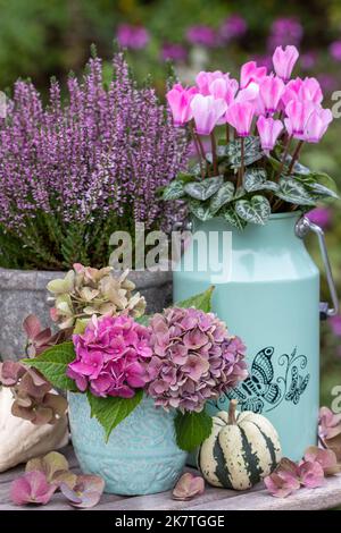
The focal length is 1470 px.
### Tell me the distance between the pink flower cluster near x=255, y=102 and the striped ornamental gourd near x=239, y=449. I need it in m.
Roughly 0.41 meters.

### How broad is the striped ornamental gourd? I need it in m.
Looks like 0.10 meters.

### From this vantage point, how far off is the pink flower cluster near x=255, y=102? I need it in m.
Somewhere near 1.72 meters.

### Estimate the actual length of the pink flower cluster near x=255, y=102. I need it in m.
Looks like 0.19 meters.

